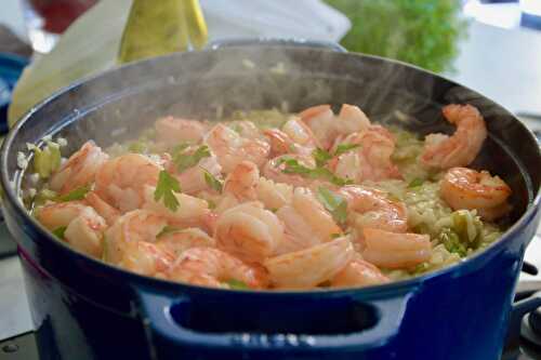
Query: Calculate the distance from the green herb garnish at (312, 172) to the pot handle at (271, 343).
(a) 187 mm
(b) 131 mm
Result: a
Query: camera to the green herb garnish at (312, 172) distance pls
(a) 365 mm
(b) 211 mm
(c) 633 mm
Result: c
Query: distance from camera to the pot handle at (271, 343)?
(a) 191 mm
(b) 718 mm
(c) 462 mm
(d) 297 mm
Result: c
